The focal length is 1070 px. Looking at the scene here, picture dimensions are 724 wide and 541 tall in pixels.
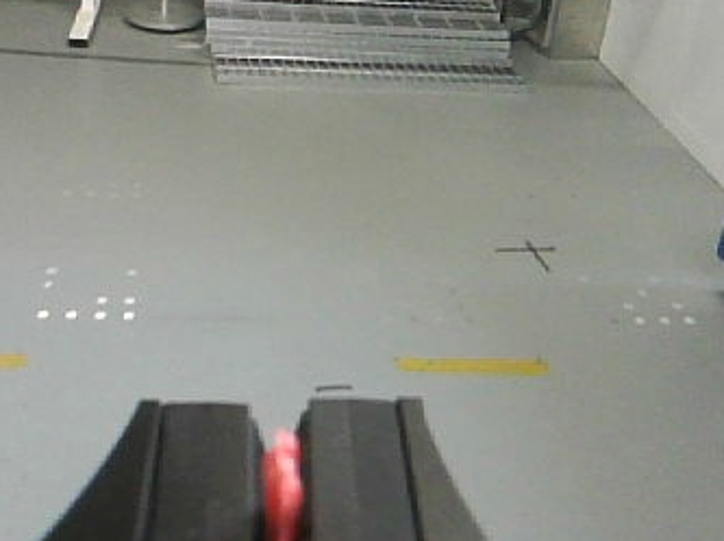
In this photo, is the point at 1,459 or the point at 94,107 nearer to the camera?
the point at 1,459

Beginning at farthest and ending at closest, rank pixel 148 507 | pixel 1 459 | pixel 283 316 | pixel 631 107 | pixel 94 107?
pixel 631 107 → pixel 94 107 → pixel 283 316 → pixel 1 459 → pixel 148 507

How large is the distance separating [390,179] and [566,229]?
17.05 inches

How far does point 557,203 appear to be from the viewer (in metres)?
2.609

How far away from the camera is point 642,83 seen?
3.300 metres

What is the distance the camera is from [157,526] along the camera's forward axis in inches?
3.82

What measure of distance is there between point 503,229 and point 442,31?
107.7 centimetres

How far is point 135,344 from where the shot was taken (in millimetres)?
1901

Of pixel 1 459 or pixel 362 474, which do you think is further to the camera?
pixel 1 459

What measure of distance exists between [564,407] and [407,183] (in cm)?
88.0

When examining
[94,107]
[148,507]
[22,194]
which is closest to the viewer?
[148,507]

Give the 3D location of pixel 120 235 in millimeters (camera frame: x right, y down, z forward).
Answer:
(-506, -72, 2227)

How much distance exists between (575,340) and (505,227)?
1.502 ft

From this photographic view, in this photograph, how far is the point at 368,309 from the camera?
209.1 centimetres

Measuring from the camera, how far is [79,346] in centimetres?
187.4

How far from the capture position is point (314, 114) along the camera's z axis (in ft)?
9.632

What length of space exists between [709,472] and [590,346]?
35.6cm

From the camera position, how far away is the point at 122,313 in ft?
6.497

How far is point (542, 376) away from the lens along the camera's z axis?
1967mm

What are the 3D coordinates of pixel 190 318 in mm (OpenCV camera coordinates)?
(-320, 90, 1993)

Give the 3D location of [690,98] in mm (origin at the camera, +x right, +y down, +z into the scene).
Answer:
(895, -474, 3006)

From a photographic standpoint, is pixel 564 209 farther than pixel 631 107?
No

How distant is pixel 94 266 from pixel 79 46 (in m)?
1.324
